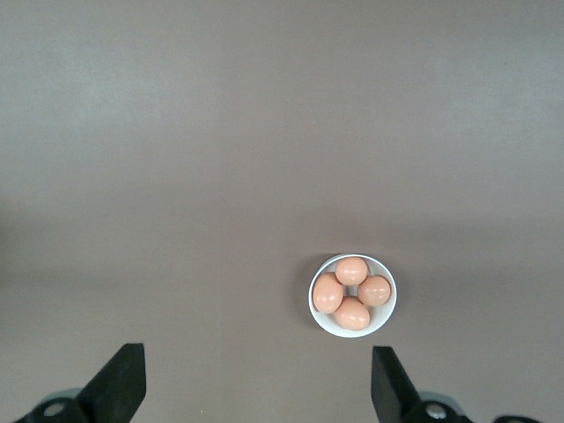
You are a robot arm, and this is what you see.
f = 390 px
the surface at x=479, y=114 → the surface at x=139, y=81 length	46 cm
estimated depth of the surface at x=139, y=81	51 cm
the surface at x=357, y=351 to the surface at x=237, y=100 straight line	40 cm
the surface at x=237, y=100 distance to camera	52 cm
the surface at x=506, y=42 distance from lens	51 cm
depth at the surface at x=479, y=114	52 cm
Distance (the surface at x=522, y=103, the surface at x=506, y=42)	8 cm
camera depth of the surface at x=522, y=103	52 cm
